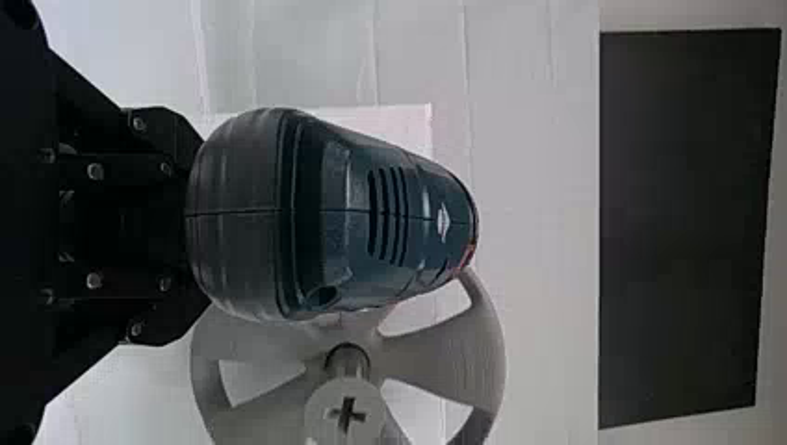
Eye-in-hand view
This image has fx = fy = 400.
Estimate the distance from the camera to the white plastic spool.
35.1 cm

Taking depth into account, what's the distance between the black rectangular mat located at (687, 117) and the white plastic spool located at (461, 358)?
120.3 cm

